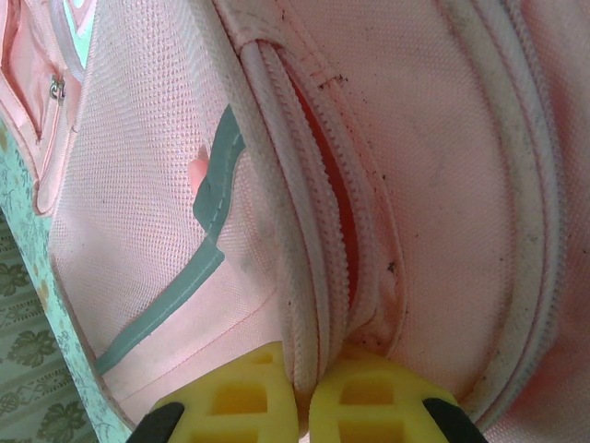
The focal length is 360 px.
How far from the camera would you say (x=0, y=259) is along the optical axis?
67.8cm

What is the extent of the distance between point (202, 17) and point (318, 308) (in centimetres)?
6.1

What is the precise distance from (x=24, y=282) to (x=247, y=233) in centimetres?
79.9

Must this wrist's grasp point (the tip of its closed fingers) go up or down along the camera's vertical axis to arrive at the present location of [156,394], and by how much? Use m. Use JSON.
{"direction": "down", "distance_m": 0.044}

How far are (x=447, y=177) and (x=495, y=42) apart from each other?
2.5 centimetres

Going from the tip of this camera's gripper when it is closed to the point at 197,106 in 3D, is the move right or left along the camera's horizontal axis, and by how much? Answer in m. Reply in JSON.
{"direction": "left", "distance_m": 0.024}

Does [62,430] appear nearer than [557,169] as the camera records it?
No

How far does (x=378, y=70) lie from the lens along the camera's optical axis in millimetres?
74

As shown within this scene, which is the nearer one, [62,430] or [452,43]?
[452,43]

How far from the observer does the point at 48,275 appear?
55.6 centimetres

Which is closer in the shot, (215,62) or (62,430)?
(215,62)

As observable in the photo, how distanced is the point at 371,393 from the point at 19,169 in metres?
0.65

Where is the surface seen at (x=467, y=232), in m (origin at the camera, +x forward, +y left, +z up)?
(0.074, -0.035, -0.002)

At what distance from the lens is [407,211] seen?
7.7cm

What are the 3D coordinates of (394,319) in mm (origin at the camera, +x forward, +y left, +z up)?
(82, -22, -23)

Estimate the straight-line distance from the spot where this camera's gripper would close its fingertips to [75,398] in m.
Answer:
0.74

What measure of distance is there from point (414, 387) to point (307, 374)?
2.0 cm

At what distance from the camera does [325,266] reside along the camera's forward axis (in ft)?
0.23

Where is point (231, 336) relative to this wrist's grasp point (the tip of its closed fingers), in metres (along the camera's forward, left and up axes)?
(0.017, 0.021, 0.000)

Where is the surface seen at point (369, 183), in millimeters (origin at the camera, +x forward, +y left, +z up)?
(75, -15, 8)

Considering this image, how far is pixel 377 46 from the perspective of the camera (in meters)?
0.07

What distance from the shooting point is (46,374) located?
25.01 inches

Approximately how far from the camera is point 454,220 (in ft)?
0.24

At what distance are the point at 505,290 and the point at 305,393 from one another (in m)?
0.04

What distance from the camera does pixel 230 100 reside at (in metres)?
0.07
